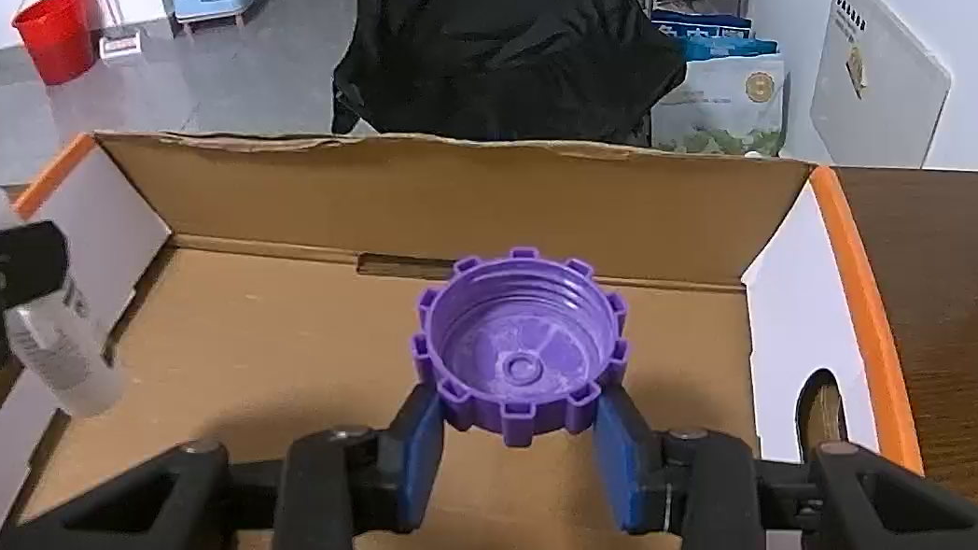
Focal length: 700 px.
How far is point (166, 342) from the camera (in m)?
0.284
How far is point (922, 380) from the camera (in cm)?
25.7
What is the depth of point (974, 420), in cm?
24.0
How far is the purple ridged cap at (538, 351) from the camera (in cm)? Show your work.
Real size ≈ 4.7 cm
Endpoints: (418, 324), (623, 371)
Size in pixels = √((623 - 418)² + (371 - 324)²) = 210 px
Depth = focal length · real size / size in pixels = 700 · 4.7 / 210 = 15.7 cm
